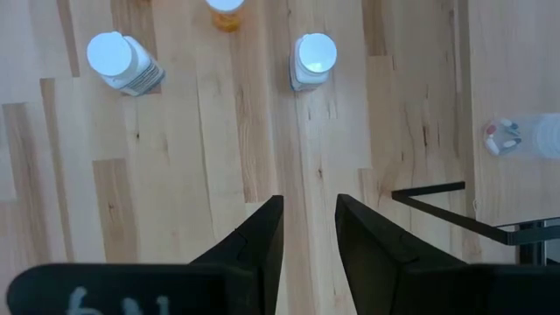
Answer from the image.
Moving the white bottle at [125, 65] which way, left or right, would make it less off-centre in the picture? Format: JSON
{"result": "right"}
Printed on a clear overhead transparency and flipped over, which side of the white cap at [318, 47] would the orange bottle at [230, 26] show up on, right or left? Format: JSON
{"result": "right"}
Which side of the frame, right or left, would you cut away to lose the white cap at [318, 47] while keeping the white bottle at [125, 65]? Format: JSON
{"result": "right"}
